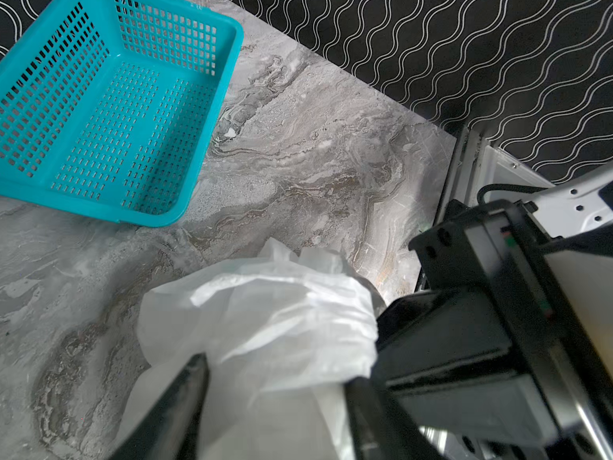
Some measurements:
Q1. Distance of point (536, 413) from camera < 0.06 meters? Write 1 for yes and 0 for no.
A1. 0

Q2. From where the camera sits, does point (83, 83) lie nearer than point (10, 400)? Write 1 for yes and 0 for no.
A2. 0

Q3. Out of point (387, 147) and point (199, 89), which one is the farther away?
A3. Point (387, 147).

